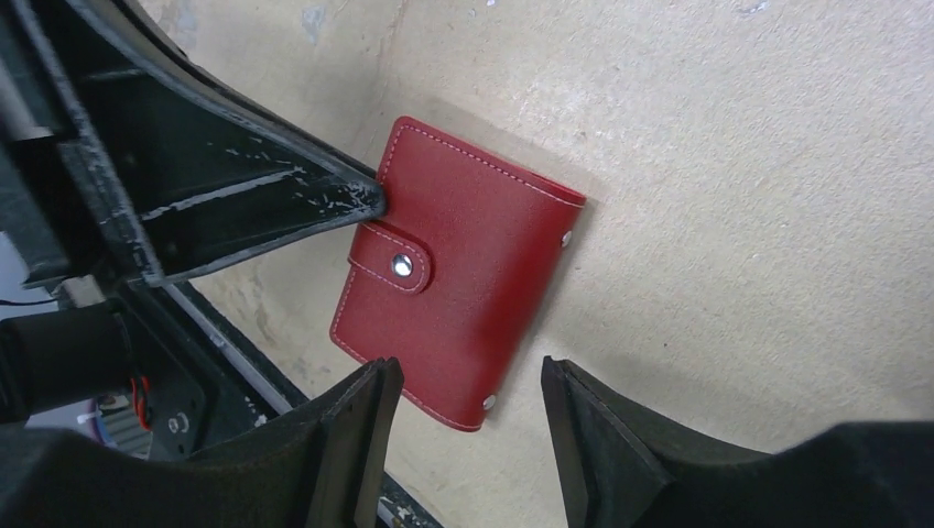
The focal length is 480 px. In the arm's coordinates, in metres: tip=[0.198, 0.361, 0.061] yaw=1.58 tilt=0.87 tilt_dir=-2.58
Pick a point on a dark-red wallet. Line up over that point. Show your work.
Dark-red wallet: at (452, 259)
Where the gripper would land: (523, 331)
Error right in the picture ~ -0.025 m
Error up in the picture ~ 0.026 m
Picture right, in the arm's axes = (cos(yaw), sin(yaw)) = (cos(1.58), sin(1.58)) = (-0.009, 1.000)
Picture up, in the arm's axes = (-sin(yaw), cos(yaw)) = (-1.000, -0.009)
Move = error right * picture right + error up * picture up = -0.025 * (-0.009, 1.000) + 0.026 * (-1.000, -0.009) = (-0.026, -0.025) m
New position = tip + move = (0.198, 0.361) + (-0.026, -0.025) = (0.172, 0.336) m
Distance to move = sqrt((-0.026)**2 + (-0.025)**2) = 0.036 m
Lined up before moving (within 0.02 m)? 0.036 >= 0.02, so no
